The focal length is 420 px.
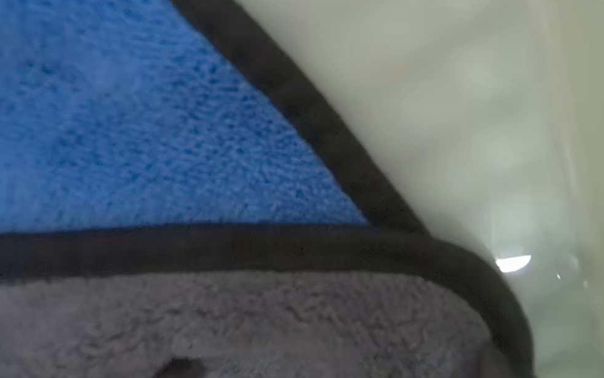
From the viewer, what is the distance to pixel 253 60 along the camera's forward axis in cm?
7.3

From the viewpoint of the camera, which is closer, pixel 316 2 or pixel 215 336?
pixel 316 2

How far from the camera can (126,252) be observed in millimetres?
90

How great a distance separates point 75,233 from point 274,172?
1.71 inches

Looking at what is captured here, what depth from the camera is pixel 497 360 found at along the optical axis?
8.6cm

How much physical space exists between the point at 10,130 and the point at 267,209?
0.05 meters

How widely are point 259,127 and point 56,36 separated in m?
0.04

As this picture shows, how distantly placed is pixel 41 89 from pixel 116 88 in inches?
0.55

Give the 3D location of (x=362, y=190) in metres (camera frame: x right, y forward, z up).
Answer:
(0.012, 0.080, 0.000)

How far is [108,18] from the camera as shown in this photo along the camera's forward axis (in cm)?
7.2

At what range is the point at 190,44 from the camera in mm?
73

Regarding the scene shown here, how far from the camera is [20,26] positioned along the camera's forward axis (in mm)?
75

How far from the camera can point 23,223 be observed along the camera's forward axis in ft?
0.30

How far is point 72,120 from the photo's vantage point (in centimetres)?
8.1

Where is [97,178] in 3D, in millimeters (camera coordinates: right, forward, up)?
(-39, 85, 3)

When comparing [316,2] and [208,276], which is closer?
[316,2]

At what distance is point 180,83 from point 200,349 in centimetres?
5.2

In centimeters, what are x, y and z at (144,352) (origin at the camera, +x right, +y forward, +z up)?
(-3.2, 9.5, -3.1)

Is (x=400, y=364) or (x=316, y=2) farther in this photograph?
(x=400, y=364)

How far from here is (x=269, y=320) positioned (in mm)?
89
